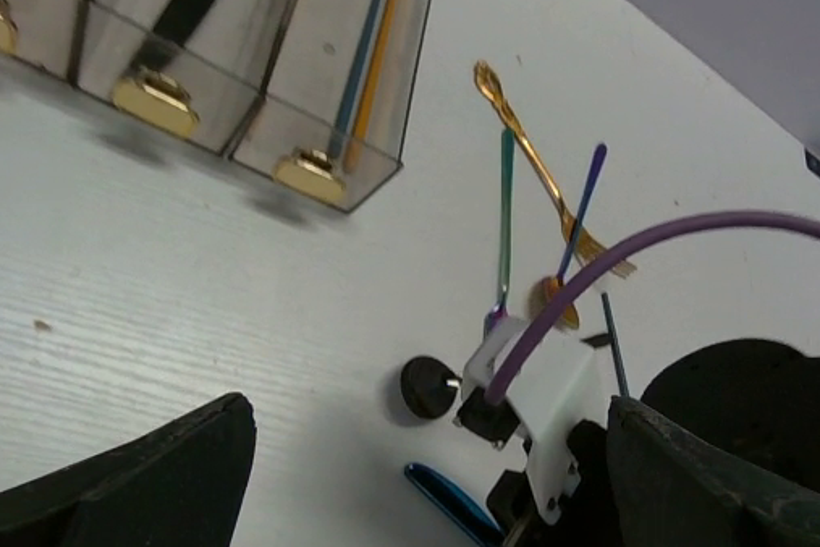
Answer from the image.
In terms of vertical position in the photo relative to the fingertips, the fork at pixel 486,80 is further up.
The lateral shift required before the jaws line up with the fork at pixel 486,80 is 1.2 inches to the right.
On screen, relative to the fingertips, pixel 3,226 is higher.
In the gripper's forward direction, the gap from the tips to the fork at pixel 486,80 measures 15.3 inches.
